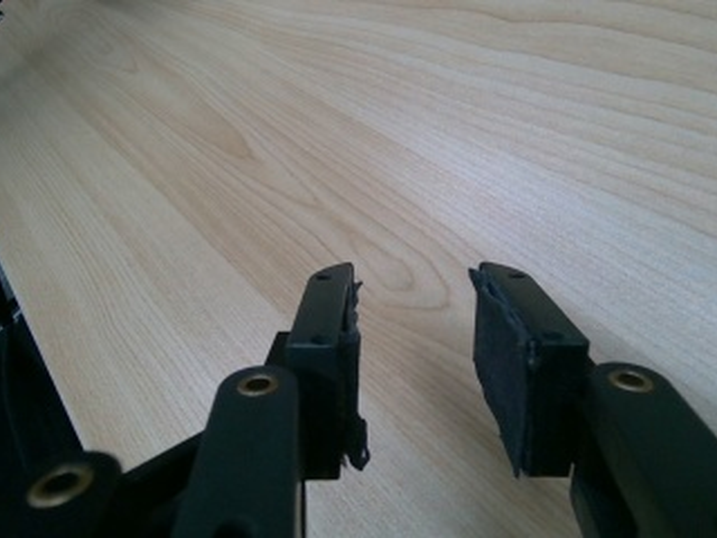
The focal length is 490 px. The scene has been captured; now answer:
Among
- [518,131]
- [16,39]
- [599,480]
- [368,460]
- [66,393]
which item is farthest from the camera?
[16,39]

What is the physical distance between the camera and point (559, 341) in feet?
0.23

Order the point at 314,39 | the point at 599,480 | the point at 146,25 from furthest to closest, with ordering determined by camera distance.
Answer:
the point at 146,25
the point at 314,39
the point at 599,480

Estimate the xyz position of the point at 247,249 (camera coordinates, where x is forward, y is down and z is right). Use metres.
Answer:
(0.186, -0.007, -0.042)

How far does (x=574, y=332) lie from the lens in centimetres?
7.3

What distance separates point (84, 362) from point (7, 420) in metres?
0.09

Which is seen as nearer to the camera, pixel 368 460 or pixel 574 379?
pixel 574 379

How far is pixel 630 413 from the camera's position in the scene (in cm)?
6.1

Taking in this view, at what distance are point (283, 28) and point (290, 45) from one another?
19mm

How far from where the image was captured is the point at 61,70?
0.34m

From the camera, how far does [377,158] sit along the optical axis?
7.22 inches

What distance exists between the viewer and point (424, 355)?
0.14 m

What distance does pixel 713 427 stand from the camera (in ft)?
0.34

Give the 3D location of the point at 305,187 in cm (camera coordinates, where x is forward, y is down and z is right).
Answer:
(19.1, -3.2, -2.0)

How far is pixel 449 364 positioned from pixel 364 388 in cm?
2.6

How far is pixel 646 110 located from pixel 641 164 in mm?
21

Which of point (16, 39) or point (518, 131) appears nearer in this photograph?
point (518, 131)

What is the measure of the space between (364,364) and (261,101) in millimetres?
145

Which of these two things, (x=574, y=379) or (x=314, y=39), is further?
(x=314, y=39)

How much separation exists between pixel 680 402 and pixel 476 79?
0.15 m

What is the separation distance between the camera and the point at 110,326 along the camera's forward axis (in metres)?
0.20

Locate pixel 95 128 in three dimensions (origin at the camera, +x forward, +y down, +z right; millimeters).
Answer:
(284, -81, -151)

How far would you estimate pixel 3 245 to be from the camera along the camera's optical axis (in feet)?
0.85
